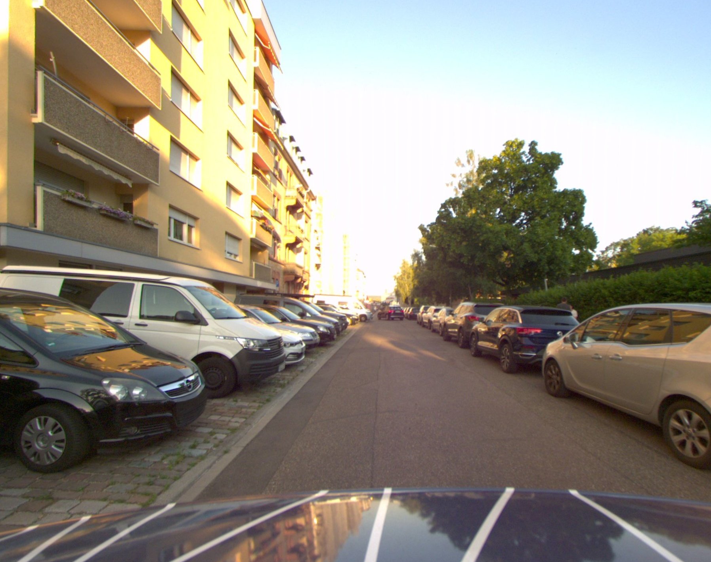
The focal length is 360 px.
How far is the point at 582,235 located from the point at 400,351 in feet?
63.3

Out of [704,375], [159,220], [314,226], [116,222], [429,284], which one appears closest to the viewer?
[704,375]

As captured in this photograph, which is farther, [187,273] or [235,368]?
[187,273]

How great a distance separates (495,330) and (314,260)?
36.0 meters

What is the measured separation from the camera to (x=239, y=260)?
74.6 feet

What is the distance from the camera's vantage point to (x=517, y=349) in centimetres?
723

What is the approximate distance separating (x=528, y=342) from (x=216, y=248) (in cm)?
1634

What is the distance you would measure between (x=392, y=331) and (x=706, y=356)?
1856 centimetres

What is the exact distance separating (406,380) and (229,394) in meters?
3.56

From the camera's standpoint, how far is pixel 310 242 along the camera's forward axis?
4008 centimetres

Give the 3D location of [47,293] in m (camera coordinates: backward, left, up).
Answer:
(-6.30, 4.91, -0.22)

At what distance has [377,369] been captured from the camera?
30.2 ft

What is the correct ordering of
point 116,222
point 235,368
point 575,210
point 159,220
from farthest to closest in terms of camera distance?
point 575,210 > point 159,220 > point 116,222 > point 235,368

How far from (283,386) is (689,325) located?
6.75 meters

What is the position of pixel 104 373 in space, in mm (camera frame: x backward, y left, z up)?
(-3945, 2572, -961)

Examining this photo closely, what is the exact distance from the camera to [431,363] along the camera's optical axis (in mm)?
9821

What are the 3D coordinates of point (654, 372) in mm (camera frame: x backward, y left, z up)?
(-3501, -3198, -961)

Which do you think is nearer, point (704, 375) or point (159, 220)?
point (704, 375)

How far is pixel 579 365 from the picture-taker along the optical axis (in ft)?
16.1

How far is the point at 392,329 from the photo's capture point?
23367 mm

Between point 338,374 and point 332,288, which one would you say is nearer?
point 338,374

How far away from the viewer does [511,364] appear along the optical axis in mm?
7405

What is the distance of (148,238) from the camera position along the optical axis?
13.4 metres
